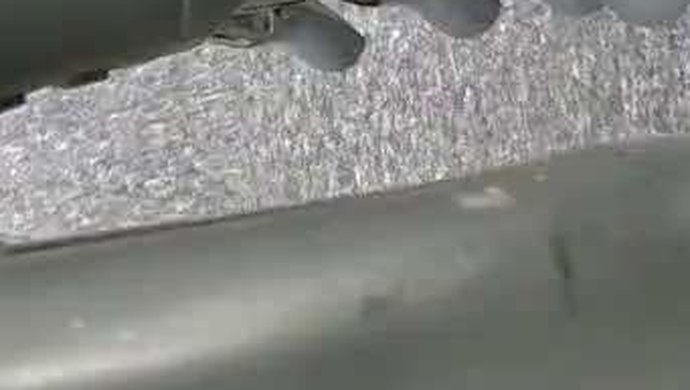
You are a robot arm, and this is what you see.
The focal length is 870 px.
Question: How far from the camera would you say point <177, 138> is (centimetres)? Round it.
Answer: 93

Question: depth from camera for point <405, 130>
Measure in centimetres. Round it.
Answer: 79

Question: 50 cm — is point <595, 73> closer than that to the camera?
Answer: Nope.

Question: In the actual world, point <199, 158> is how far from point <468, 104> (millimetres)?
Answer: 301

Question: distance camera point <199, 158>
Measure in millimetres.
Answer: 914

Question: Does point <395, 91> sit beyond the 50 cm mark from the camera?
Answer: Yep.

